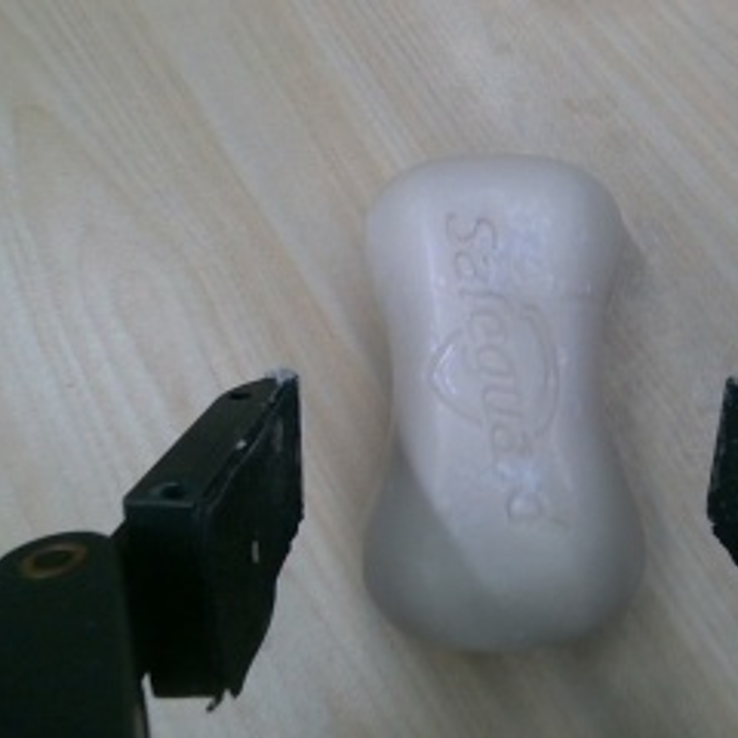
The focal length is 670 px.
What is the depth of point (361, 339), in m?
0.150
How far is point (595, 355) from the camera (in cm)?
12.1
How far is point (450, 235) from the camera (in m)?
0.122
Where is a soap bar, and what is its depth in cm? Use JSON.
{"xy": [502, 533], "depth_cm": 11.2}
